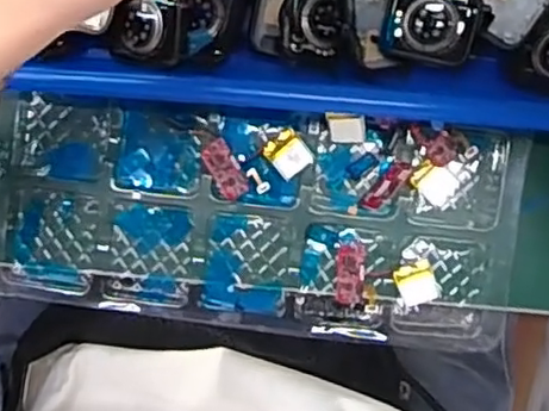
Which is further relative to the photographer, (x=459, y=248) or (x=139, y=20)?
(x=459, y=248)

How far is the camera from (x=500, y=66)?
0.355 metres

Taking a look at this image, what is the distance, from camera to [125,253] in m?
0.376

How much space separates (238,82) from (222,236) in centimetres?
8.0

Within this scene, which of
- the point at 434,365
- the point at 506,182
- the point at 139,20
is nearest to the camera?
the point at 139,20

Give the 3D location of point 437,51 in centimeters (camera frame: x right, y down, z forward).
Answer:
(7.4, -7.0, 34.0)

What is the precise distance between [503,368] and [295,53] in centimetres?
35.7

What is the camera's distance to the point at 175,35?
32.7 centimetres

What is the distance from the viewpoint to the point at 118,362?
479 mm

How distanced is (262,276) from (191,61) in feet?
0.373

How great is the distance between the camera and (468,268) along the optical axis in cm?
37.9

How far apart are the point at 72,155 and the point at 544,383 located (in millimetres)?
660

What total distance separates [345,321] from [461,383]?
229 mm

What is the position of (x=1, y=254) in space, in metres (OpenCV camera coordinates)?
(-0.137, 0.025, 0.368)

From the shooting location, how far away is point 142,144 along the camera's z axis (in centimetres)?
37.3

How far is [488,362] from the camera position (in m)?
0.582

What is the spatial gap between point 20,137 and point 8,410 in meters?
0.215

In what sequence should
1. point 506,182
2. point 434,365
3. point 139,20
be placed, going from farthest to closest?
1. point 434,365
2. point 506,182
3. point 139,20

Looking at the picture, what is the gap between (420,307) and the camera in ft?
1.236

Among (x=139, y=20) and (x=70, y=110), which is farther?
(x=70, y=110)

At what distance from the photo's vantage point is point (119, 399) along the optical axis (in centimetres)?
47.5

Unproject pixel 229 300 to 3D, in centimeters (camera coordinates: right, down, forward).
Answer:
(-2.3, 4.9, 37.8)

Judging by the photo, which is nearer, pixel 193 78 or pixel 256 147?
pixel 193 78
